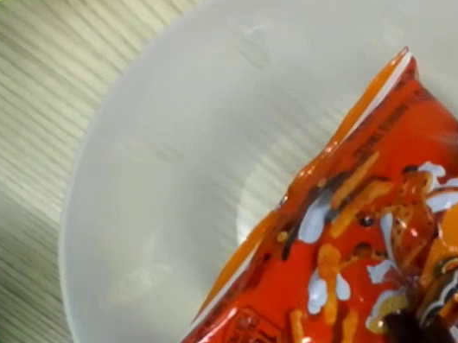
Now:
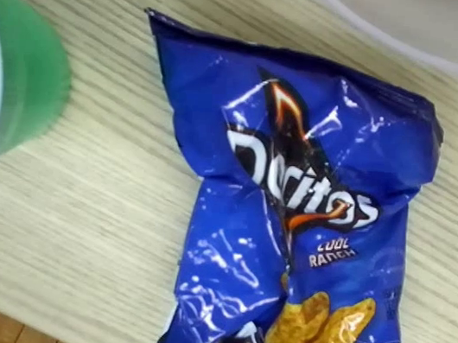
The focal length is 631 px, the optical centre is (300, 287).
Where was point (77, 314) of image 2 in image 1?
out of view
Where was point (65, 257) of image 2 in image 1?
out of view
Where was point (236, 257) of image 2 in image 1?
out of view
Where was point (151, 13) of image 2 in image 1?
out of view
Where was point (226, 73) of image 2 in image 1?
out of view
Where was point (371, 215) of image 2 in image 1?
out of view
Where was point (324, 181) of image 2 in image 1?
out of view
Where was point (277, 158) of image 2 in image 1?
out of view
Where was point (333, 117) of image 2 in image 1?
out of view
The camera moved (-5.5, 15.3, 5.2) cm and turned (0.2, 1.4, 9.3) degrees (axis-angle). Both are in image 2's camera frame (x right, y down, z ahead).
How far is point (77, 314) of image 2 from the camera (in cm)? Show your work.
In image 1: out of view, so can't triangulate
Estimated depth ≈ 29.2 cm
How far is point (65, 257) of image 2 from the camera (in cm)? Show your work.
In image 1: out of view, so can't triangulate
Estimated depth ≈ 28.4 cm
